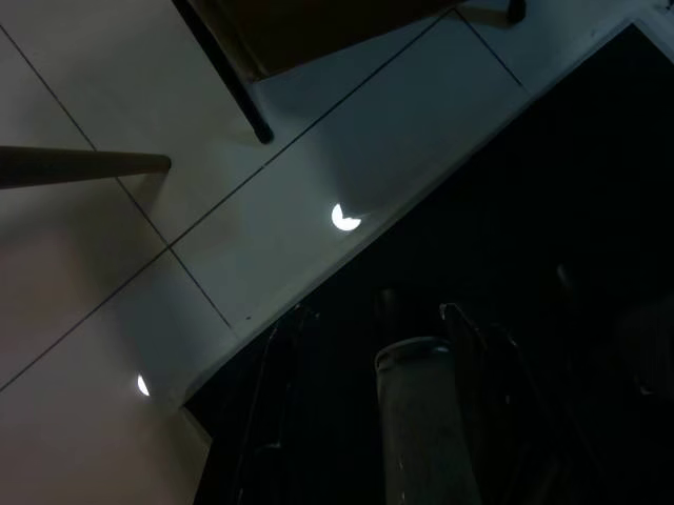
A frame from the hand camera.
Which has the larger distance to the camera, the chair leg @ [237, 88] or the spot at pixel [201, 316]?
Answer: spot at pixel [201, 316]
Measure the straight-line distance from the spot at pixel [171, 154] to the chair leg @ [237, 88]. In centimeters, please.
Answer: 18.6
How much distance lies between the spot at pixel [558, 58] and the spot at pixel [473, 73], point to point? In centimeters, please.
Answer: 13.1
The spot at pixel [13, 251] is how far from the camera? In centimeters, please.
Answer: 74.5
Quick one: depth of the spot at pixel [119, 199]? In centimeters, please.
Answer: 72.0
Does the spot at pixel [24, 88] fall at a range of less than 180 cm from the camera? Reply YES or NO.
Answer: YES
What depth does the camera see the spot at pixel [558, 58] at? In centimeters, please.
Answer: 65.3
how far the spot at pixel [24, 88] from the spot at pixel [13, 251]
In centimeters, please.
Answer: 28.8
